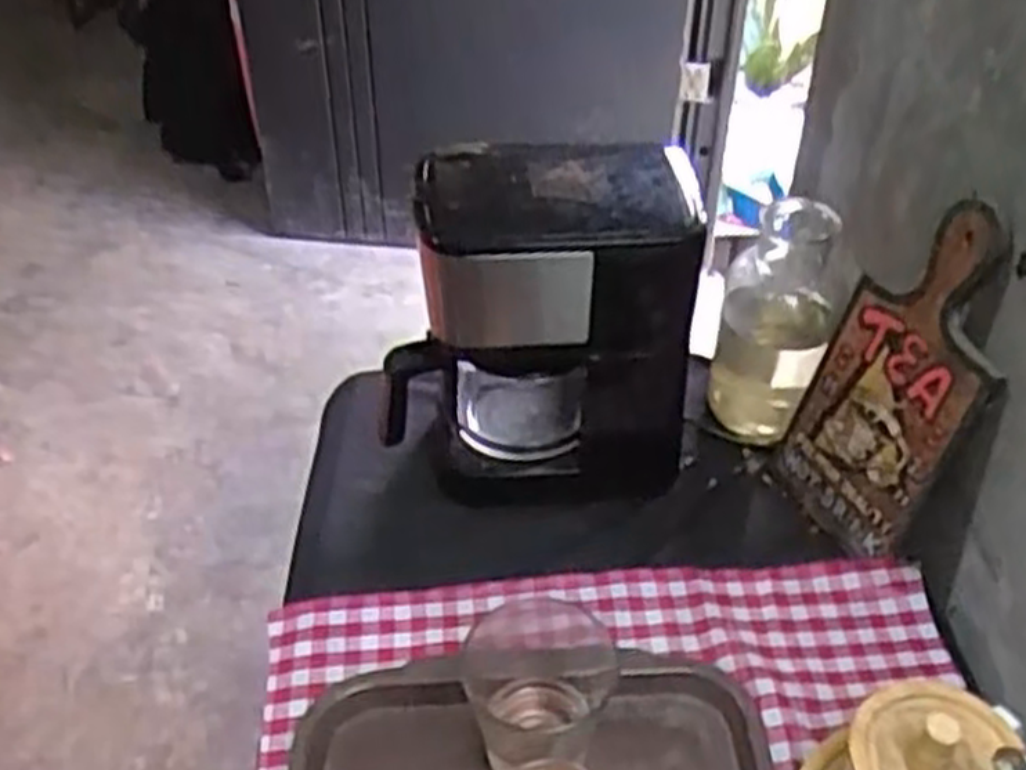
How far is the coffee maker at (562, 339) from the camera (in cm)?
84.7
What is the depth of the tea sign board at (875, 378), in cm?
81.5
